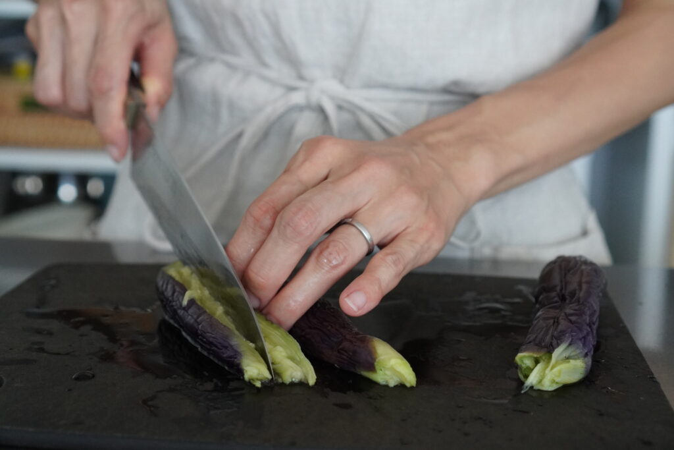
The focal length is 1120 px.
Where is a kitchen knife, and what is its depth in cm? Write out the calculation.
Position in the image: (185, 219)
Edge pixels: (129, 82), (272, 378)
Size in the image = sqrt((272 - 129)**2 + (378 - 82)**2) = 329 px
Physical size ~ 16.7 cm
Depth = focal length * physical size / size in the image = 1120 * 16.7 / 329 = 56.9 cm
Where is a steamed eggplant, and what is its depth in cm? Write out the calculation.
Position in the image: (226, 333)
Edge pixels: (157, 283), (312, 385)
Size in the image = sqrt((312 - 157)**2 + (385 - 283)**2) = 186 px
Physical size ~ 8.3 cm
Depth = focal length * physical size / size in the image = 1120 * 8.3 / 186 = 50.0 cm
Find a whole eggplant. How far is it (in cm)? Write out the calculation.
Position in the image: (562, 324)
Edge pixels: (544, 390), (582, 256)
Size in the image = sqrt((582 - 544)**2 + (390 - 256)**2) = 139 px
Physical size ~ 6.1 cm
Depth = focal length * physical size / size in the image = 1120 * 6.1 / 139 = 49.2 cm
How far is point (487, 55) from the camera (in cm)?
65.9
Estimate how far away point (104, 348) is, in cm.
50.7
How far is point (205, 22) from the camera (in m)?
0.687
